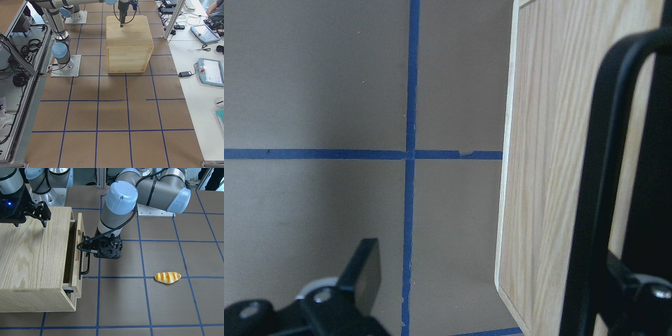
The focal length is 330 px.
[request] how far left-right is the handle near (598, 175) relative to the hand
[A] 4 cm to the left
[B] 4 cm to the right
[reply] B
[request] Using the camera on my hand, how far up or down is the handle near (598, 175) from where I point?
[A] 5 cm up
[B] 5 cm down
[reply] A
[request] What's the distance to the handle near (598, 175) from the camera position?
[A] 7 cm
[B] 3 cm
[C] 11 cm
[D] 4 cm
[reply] C
